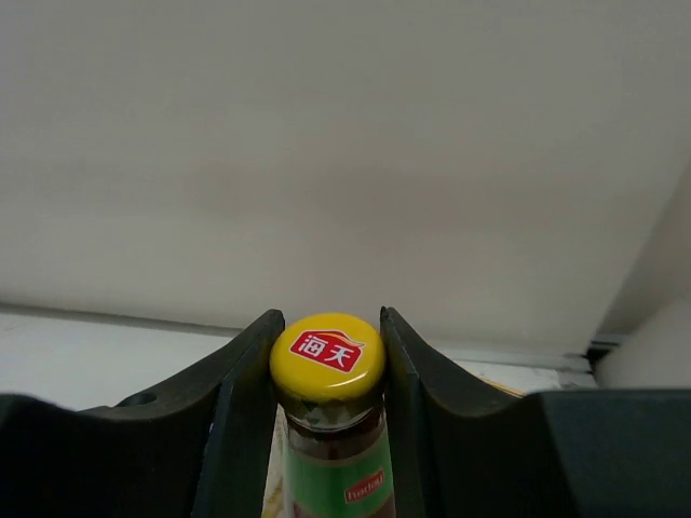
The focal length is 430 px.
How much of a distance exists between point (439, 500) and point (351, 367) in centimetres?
5.1

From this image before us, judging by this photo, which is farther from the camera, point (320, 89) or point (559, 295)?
point (559, 295)

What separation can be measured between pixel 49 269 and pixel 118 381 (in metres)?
0.228

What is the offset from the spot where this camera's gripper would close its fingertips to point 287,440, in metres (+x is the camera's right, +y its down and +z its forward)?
(-0.013, 0.034, -0.022)

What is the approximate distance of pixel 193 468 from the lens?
2.43 inches

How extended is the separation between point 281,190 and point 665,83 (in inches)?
16.54

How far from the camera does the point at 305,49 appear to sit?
0.428 metres

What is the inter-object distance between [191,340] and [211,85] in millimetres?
406

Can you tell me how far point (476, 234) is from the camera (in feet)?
1.798

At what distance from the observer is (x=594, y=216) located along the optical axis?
0.510 meters

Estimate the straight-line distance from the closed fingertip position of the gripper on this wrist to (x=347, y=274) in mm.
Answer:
469

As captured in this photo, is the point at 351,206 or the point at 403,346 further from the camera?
the point at 351,206

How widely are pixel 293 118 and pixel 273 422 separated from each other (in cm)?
41.4

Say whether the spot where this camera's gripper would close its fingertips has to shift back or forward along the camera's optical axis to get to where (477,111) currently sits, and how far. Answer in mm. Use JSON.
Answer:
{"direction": "forward", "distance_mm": 298}

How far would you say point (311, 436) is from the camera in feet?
0.389

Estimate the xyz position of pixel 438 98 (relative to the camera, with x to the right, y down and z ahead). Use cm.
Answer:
(9.5, -17.0, 44.3)

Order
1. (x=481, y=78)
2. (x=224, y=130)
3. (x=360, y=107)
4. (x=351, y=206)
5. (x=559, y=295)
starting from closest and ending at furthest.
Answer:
1. (x=481, y=78)
2. (x=360, y=107)
3. (x=224, y=130)
4. (x=351, y=206)
5. (x=559, y=295)

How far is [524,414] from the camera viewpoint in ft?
0.113

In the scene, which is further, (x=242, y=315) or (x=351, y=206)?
(x=242, y=315)

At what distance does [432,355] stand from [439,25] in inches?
15.48

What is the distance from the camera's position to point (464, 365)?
0.653 meters

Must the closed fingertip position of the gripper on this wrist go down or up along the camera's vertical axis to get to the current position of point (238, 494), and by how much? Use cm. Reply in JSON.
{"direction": "down", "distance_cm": 2.7}

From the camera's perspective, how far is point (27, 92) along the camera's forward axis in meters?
0.492

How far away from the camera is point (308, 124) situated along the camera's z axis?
479mm

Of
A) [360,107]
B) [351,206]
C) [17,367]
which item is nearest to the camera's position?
[360,107]

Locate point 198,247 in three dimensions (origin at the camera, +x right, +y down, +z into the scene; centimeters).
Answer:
(-21.7, -2.1, 61.9)

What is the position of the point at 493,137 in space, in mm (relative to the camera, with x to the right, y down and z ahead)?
(159, -136, 463)
